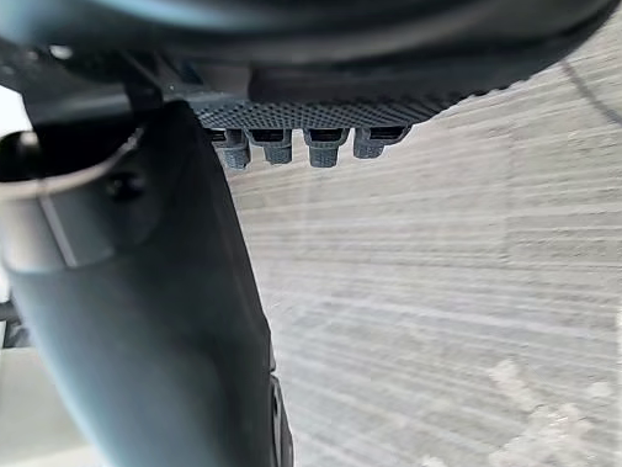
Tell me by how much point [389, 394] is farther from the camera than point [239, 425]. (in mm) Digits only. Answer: 660
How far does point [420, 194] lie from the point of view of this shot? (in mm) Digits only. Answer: 718
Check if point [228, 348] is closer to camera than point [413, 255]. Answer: yes
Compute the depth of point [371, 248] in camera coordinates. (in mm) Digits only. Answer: 781
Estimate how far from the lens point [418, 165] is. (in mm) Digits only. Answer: 726
